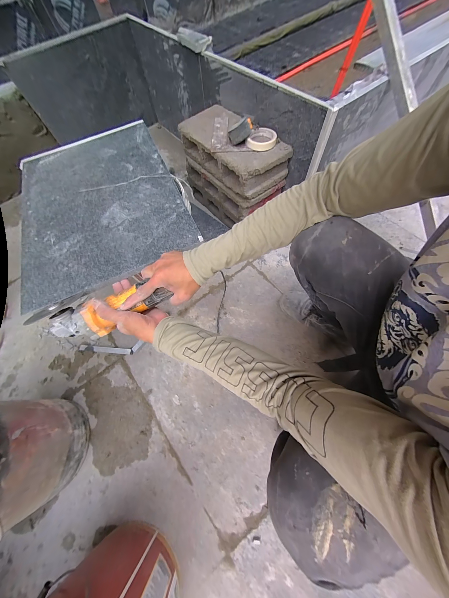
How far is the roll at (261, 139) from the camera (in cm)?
60.7
